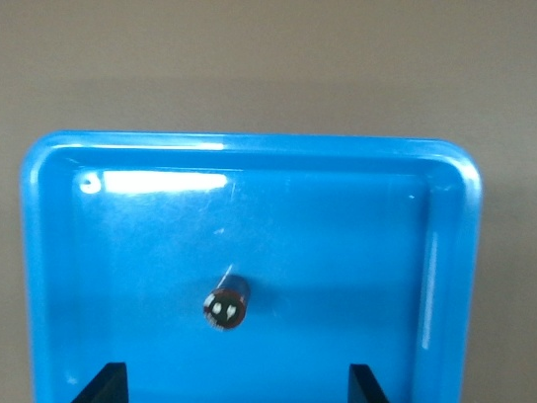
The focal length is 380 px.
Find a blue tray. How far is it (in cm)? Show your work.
Position in the image: (238, 143)
Edges: (26, 300), (470, 307)
Apparent size = √((470 - 26)² + (307 - 300)²) = 444 px
Actual size ≈ 33.3 cm
Distance from the camera = focal length · actual size / apparent size = 380 · 33.3 / 444 = 28.5 cm
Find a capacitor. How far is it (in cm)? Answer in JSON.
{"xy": [226, 302], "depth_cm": 26.6}
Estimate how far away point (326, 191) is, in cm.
29.8
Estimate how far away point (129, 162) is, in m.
0.295
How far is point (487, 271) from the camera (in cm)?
30.4
